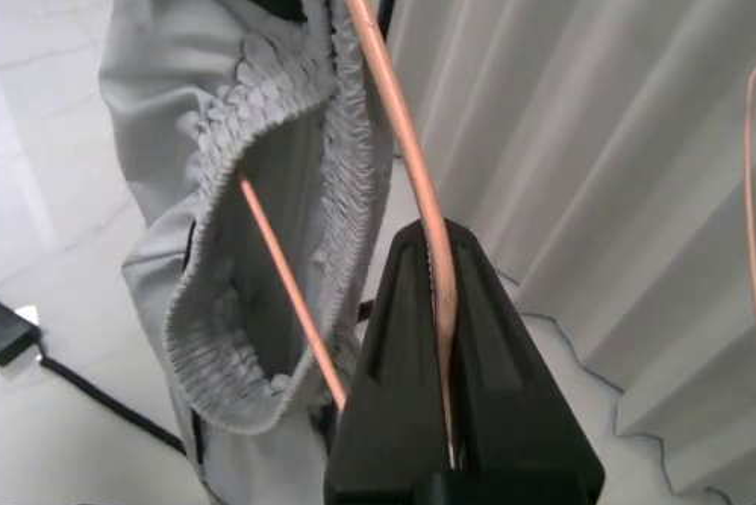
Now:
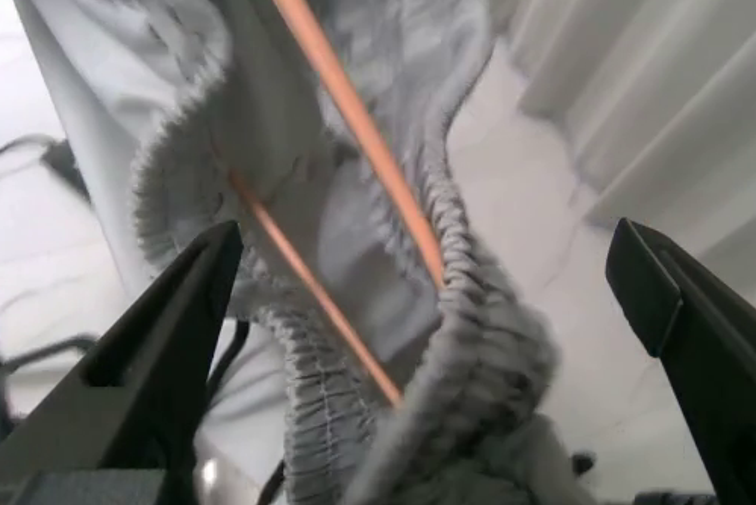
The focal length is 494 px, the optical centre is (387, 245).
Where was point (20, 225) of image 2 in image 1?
out of view
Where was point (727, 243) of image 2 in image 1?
[638, 307]
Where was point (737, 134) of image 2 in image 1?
[620, 213]
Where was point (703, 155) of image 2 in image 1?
[598, 234]
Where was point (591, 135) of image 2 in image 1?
[499, 233]
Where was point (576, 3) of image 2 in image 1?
[466, 124]
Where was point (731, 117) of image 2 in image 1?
[612, 199]
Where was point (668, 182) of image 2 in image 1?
[575, 263]
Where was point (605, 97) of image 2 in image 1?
[504, 199]
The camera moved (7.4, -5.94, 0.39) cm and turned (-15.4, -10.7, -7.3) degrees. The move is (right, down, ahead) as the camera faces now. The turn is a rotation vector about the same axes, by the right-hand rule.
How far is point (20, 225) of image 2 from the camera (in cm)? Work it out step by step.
Same point in image 1: out of view, so can't triangulate
Depth ~ 114.3 cm
